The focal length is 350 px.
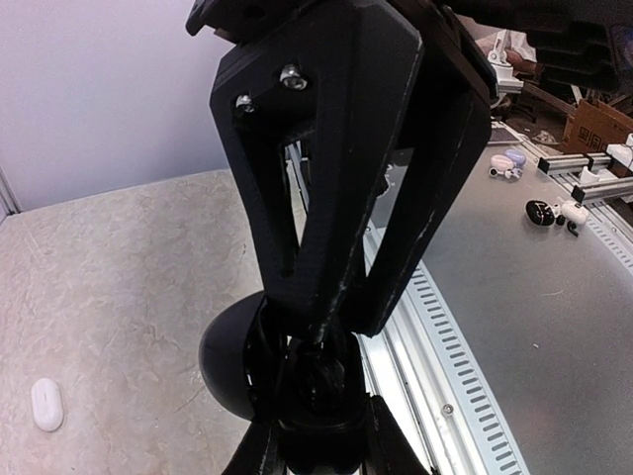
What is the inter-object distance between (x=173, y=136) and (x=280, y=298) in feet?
2.297

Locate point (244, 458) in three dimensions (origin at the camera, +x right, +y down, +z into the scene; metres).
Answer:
(-0.016, 0.047, 0.064)

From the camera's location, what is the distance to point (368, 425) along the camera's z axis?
0.249 feet

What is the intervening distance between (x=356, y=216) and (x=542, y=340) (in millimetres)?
377

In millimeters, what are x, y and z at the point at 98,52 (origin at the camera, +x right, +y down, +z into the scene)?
(-432, -364, 527)

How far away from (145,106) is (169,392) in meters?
0.564

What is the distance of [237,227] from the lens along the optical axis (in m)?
0.521

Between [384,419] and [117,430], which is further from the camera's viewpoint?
[117,430]

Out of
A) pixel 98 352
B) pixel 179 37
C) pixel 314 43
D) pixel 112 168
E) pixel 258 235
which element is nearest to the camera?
pixel 314 43

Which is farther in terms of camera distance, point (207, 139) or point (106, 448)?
point (207, 139)

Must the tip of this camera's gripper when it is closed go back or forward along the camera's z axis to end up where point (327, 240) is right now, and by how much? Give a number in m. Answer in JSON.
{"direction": "back", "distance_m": 0.018}

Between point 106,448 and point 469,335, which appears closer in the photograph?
point 106,448

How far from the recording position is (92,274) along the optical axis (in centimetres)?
45.0

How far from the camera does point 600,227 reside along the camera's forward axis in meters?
0.475

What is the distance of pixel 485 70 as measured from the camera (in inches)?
4.09

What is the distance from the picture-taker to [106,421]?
28.2 centimetres

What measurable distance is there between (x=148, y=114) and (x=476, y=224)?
650mm

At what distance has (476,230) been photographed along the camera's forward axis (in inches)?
19.15

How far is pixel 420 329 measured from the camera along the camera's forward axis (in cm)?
36.2

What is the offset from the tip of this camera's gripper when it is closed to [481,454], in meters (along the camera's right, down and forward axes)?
(0.146, 0.144, 0.154)

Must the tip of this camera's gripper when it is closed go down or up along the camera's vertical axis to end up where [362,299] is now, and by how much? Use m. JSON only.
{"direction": "up", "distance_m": 0.034}

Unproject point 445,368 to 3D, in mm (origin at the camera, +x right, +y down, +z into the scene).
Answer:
(130, 132, 322)

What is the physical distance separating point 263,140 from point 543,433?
352mm

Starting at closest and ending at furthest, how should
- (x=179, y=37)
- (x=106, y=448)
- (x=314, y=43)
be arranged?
(x=314, y=43) < (x=106, y=448) < (x=179, y=37)

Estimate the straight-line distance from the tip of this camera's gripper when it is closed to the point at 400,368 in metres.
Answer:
0.261

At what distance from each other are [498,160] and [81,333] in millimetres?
759

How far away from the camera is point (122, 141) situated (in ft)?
2.143
